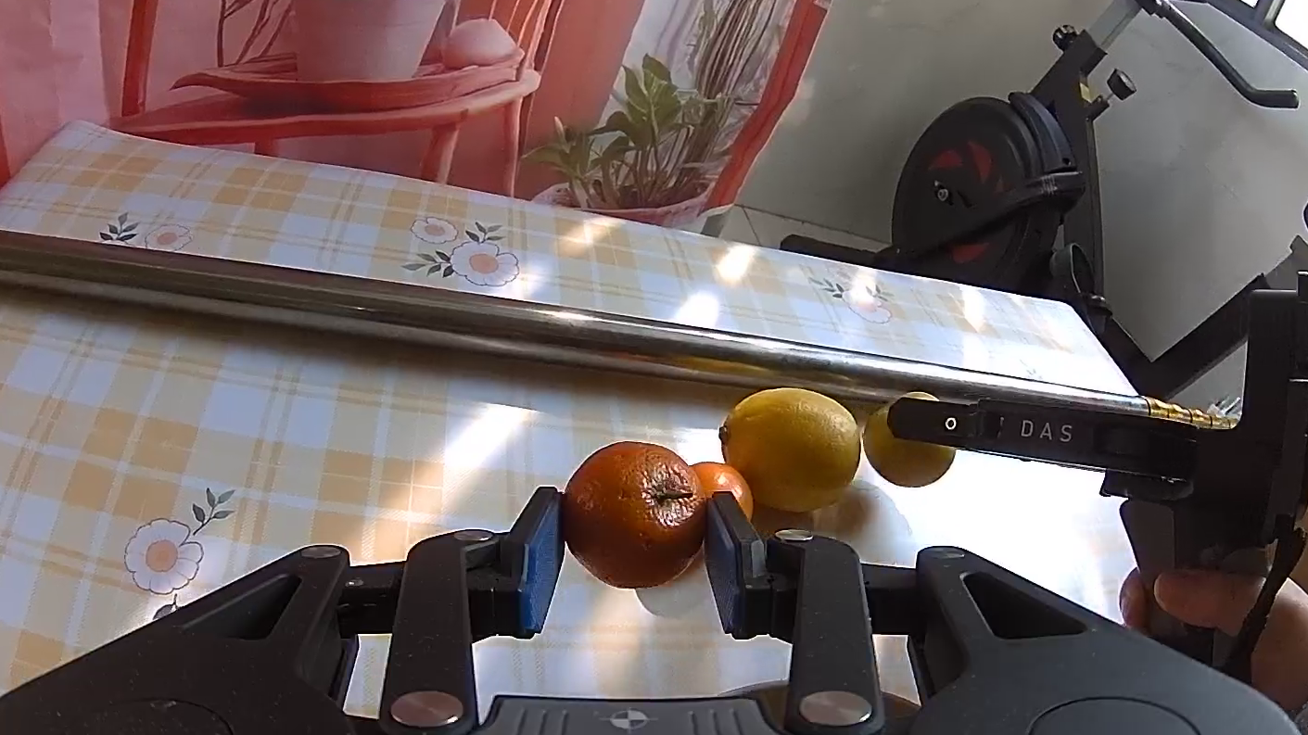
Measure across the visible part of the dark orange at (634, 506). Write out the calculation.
True size: about 3.1 cm
Opposite edges: (634, 442), (634, 587)
Apparent size = 587 - 442 = 145 px
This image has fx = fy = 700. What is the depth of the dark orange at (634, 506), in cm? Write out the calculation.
Depth = focal length * true size / apparent size = 700 * 3.1 / 145 = 15.0 cm
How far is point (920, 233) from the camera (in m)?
1.369
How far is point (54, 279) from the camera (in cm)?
24.9
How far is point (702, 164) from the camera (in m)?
0.982
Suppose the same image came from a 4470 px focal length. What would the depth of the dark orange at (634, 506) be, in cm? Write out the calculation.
Depth = focal length * true size / apparent size = 4470 * 3.1 / 145 = 95.6 cm
